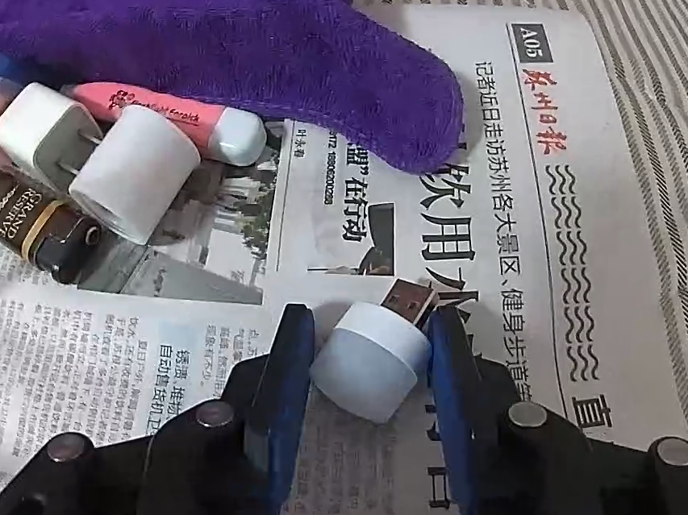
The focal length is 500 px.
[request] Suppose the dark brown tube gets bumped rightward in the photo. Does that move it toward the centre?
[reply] Yes.
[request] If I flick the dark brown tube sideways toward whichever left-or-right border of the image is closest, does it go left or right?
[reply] Left.
